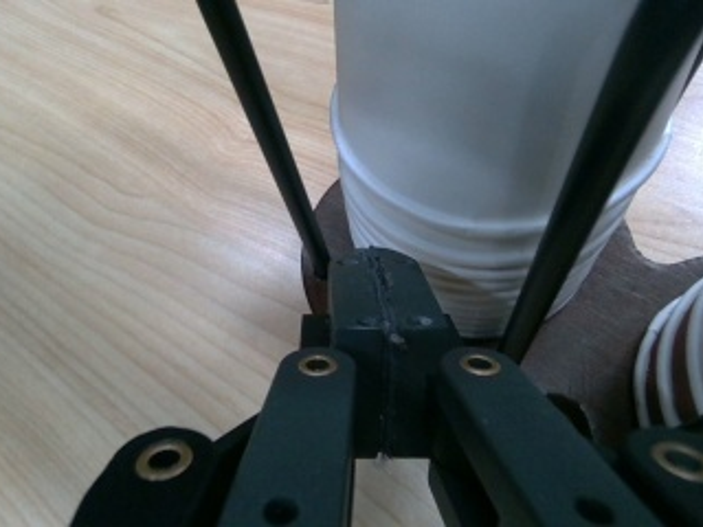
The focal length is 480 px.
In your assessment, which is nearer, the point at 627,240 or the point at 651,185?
the point at 627,240

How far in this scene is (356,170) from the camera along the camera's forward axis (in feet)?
0.357

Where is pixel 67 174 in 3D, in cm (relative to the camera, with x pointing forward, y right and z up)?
(22.0, -13.5, 4.2)

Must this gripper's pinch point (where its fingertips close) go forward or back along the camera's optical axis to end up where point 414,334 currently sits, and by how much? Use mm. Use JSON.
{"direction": "back", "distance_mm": 41}

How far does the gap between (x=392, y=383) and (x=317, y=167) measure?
0.145 m

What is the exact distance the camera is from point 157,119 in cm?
23.2

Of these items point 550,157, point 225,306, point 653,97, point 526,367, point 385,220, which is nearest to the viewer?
point 653,97

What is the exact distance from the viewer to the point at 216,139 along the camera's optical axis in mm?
220

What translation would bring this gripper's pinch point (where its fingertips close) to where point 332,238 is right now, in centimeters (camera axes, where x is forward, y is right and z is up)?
(5.7, -1.1, 1.5)

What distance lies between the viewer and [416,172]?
0.317 ft

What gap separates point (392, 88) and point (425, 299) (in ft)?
0.125

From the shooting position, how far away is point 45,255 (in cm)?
19.6

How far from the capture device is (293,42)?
0.822 feet

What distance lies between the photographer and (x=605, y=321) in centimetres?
14.2

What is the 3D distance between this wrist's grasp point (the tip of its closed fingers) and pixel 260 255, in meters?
0.081

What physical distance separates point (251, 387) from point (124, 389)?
0.046 meters

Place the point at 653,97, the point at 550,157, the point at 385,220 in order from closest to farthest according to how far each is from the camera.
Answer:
the point at 653,97, the point at 550,157, the point at 385,220

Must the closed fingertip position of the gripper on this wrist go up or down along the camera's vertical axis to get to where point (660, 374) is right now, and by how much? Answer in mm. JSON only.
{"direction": "down", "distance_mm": 20}

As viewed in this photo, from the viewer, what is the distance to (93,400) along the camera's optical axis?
0.160 metres

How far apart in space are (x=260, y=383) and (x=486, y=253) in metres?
0.089

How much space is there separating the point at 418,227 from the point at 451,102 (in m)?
0.028

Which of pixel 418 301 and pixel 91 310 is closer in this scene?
pixel 418 301

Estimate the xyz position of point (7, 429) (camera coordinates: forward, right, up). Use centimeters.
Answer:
(15.8, -11.8, -5.7)

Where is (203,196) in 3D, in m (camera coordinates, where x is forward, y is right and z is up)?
(0.202, -0.064, 0.029)

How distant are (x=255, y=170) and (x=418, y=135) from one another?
0.424ft

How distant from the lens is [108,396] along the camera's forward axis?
0.160 meters

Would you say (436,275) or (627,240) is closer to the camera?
(436,275)
